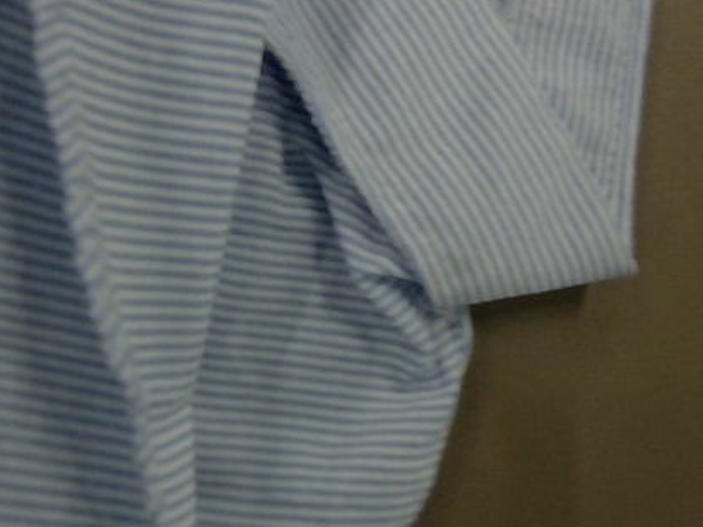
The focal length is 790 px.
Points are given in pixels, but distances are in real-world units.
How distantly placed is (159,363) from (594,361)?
9.8cm

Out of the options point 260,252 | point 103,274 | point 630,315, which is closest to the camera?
point 103,274

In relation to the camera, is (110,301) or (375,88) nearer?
(110,301)

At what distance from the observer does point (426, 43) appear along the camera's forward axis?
0.555 feet

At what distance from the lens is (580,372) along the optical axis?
18.0 cm

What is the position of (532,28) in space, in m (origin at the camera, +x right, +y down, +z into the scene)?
(0.041, -0.053, 0.177)

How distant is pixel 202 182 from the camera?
5.75 inches

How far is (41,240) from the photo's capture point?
0.143 metres

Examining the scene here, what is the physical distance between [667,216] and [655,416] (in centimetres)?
4.7

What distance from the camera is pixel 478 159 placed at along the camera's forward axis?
0.545 feet

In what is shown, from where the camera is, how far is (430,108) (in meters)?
0.168

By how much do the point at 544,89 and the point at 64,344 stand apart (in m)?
0.113

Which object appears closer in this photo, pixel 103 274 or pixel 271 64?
pixel 103 274

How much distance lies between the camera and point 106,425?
0.145 m

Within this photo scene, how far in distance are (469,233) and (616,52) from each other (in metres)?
0.058

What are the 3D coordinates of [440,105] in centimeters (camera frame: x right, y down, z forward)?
(1.9, -3.4, 16.8)

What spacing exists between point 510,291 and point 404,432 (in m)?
0.037

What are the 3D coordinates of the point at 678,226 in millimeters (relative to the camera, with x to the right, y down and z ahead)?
(78, -9, 188)

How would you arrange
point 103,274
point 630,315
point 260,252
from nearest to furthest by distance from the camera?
point 103,274 < point 260,252 < point 630,315

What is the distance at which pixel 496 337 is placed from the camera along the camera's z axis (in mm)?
177

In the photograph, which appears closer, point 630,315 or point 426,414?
point 426,414

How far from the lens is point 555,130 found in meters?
0.170

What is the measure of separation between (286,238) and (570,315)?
0.069 m
